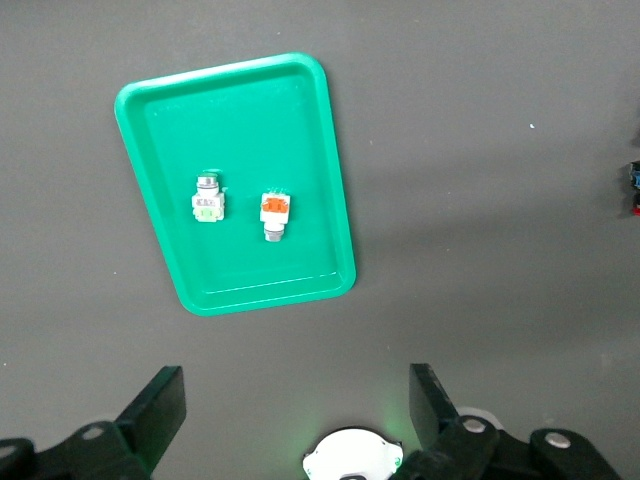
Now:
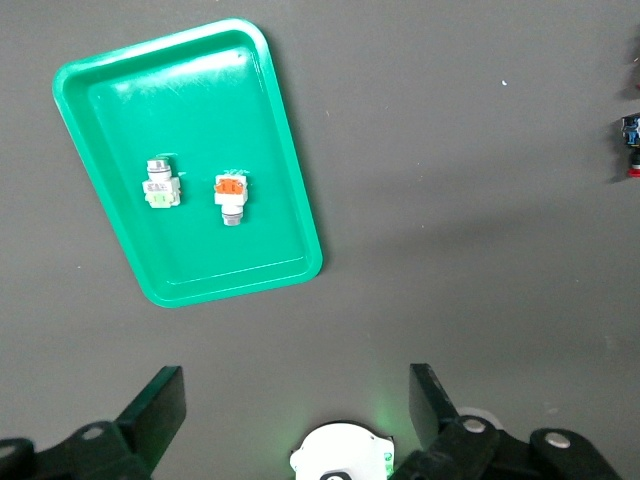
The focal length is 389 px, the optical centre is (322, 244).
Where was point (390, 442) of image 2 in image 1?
[399, 447]
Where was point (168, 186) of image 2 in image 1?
[216, 202]
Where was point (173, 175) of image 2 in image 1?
[220, 191]
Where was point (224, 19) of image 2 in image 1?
[287, 52]
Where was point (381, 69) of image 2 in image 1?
[424, 106]
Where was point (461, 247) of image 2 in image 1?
[481, 270]
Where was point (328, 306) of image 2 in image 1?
[354, 319]
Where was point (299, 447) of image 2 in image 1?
[312, 451]
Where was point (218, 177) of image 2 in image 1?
[265, 196]
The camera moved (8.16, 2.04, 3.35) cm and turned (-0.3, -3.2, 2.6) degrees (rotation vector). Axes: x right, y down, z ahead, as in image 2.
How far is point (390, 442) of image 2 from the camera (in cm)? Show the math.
In image 1: (399, 447)
Lens distortion: small
With the camera's turn undone = (399, 447) rotated by (0.3, 3.2, -2.6) degrees = (431, 443)
Shift in x = 431 - 390 = 41 px
Pixels from centre = 431 - 322 = 109 px
Depth = (focal length × move right - pixels from centre × move ahead) / shift = (389 × 8.16 - 109 × 3.35) / 41 = (3174.24 - 365.15) / 41 = 2809.09 / 41 = 68.5 cm
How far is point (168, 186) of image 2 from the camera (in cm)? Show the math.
In image 1: (216, 202)
Lens distortion: small
With the camera's turn undone = (216, 202) rotated by (0.3, 3.2, -2.6) degrees = (237, 205)
Shift in x = 237 - 168 = 69 px
Pixels from centre = 237 - 322 = -85 px
Depth = (focal length × move right - pixels from centre × move ahead) / shift = (389 × 8.16 - (-85) × 3.35) / 69 = (3174.24 - (-284.75)) / 69 = 3458.99 / 69 = 50.1 cm
